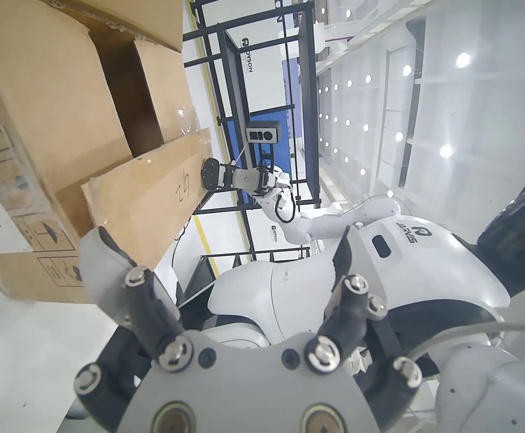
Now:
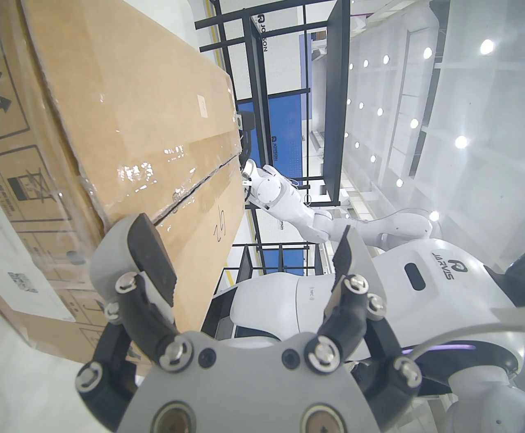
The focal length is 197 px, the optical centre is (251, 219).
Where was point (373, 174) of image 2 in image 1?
[364, 187]
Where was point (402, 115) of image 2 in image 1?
[387, 130]
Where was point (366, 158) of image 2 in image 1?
[356, 172]
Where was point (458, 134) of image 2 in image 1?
[442, 144]
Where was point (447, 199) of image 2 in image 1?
[438, 207]
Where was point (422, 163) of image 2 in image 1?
[410, 173]
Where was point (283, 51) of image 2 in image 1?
[269, 73]
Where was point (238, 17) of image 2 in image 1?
[214, 30]
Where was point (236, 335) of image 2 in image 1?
[217, 324]
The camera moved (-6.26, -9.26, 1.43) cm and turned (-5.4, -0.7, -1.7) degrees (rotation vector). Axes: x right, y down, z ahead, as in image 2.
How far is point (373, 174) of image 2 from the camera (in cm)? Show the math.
Same point in image 1: (364, 187)
Lens distortion: small
With the camera's turn undone = (364, 187) rotated by (5.4, 0.7, 1.7) degrees = (371, 171)
Parallax in y = 171 - 174 = -3 px, too small to triangulate
Depth ~ 504.7 cm
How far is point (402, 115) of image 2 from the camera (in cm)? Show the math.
Same point in image 1: (387, 130)
Lens distortion: too large to triangulate
Depth ~ 405.7 cm
